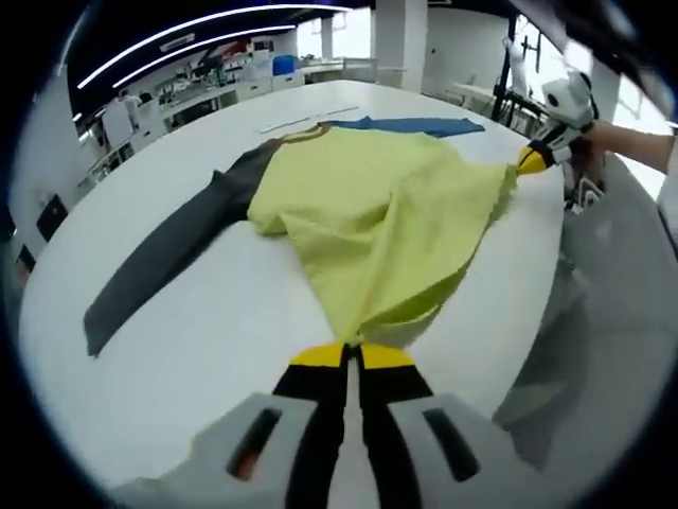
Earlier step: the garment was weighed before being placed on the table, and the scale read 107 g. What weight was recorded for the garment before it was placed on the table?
107 g
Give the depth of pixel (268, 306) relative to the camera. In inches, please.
6.6 inches
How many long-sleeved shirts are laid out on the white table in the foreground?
One shirt
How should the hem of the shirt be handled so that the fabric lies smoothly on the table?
Hold the hem at both corners and draw it gently taut before lowering it flat onto the table.
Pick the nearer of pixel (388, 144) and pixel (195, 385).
Pixel (195, 385)
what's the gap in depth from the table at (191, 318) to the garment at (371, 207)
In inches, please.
2.7 inches
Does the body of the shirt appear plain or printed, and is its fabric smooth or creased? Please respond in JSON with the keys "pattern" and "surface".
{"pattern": "plain", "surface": "creased"}
